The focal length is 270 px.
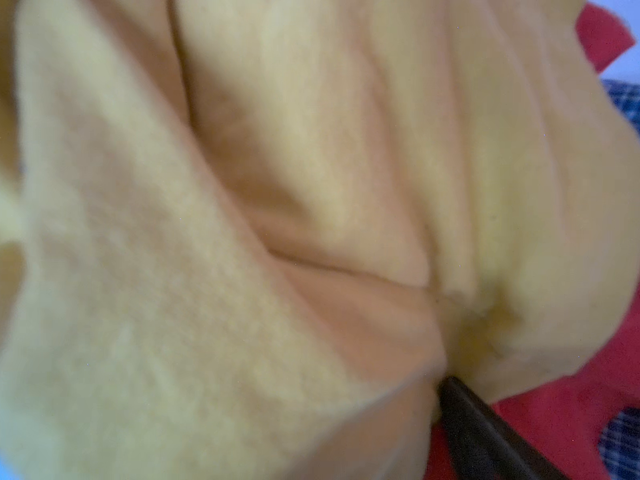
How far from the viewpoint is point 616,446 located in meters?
0.106

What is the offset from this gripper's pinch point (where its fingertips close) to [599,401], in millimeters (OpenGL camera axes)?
(103, -5, -3)

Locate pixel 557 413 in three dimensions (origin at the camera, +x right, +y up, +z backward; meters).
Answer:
(0.076, -0.052, -0.087)

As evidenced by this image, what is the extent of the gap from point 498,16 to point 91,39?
3.27 inches

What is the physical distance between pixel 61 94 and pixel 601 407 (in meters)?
0.179

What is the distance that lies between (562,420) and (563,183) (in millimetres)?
74

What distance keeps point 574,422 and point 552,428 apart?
0.49 inches

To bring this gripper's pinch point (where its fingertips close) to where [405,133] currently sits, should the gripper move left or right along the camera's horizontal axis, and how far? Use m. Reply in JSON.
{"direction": "right", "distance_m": 0.020}

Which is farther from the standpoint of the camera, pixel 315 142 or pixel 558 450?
pixel 558 450

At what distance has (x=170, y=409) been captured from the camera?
4.7 cm

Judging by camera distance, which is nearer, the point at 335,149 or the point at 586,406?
the point at 335,149

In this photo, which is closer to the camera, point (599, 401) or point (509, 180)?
point (509, 180)

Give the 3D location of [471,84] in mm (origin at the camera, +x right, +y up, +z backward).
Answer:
(34, 33, -60)

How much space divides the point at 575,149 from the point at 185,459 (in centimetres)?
10.4

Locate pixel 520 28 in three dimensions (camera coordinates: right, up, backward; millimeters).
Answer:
(47, 47, -63)

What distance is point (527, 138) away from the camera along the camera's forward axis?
0.061 meters

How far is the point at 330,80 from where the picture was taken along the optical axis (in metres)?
0.050

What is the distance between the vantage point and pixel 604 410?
0.335 feet

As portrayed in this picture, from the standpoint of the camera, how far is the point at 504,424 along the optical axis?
0.069 metres

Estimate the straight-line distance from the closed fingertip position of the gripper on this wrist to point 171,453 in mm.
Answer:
56

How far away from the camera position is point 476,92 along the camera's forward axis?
0.061 metres

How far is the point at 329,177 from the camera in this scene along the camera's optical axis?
0.171 feet

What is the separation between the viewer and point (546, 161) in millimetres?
62
